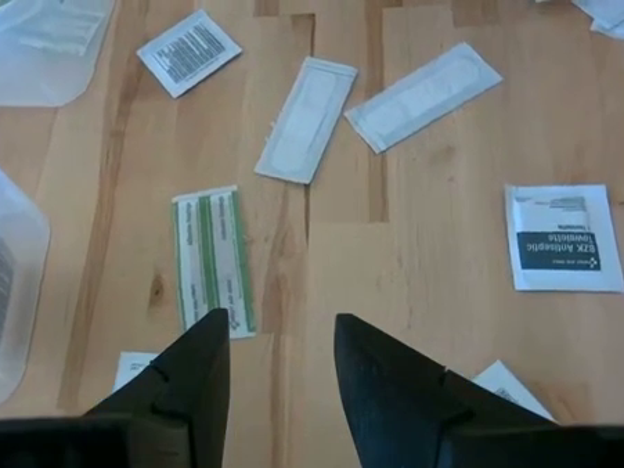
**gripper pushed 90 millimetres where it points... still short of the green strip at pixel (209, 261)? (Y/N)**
Y

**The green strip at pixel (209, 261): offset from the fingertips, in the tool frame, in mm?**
31 millimetres left, then 35 millimetres down, then 140 millimetres forward

